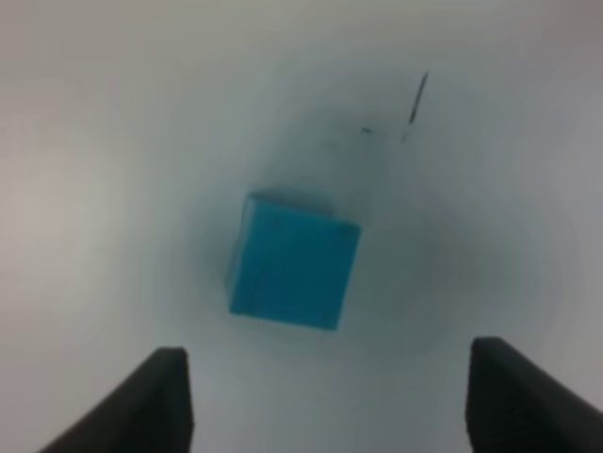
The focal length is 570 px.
In the left-right direction, the blue cube located at 294,261 is displaced from the claw by 0.3 centimetres to the left.
The axial distance from the jaws to the blue cube located at 294,261 is 7.7 centimetres.
